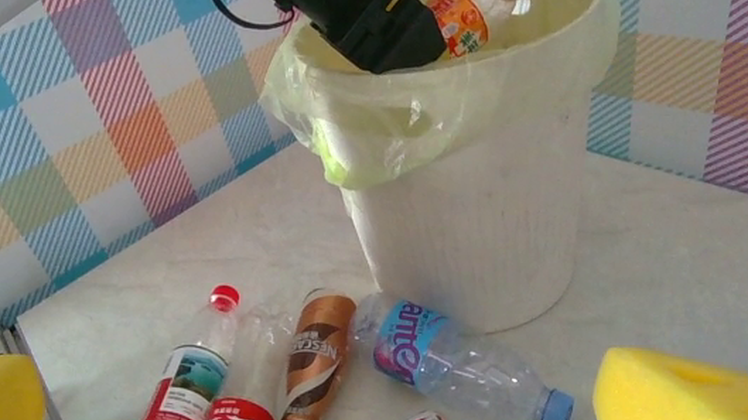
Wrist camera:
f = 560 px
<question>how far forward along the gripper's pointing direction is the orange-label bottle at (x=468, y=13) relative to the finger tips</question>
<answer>37.4 cm in the pointing direction.</answer>
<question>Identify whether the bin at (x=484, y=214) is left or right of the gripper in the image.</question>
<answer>Right, judging by the image.</answer>
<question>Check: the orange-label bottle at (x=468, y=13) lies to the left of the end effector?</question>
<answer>no</answer>
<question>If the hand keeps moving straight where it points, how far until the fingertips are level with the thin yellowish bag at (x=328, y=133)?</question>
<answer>The thin yellowish bag at (x=328, y=133): 34.0 cm.</answer>
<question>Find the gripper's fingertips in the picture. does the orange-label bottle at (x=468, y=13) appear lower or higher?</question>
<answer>The orange-label bottle at (x=468, y=13) is higher in the picture.</answer>
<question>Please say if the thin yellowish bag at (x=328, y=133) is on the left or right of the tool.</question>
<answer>It's right for the thin yellowish bag at (x=328, y=133).</answer>
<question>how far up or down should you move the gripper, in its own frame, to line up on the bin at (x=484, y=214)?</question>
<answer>The up/down offset of the bin at (x=484, y=214) from the tool axis, in gripper coordinates, is 15.7 cm down.</answer>
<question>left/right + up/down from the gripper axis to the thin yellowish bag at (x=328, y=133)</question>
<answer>The gripper should go 1.4 cm to the right and 9.5 cm down.</answer>
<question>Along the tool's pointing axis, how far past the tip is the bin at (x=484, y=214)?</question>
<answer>Something like 32.1 cm.</answer>
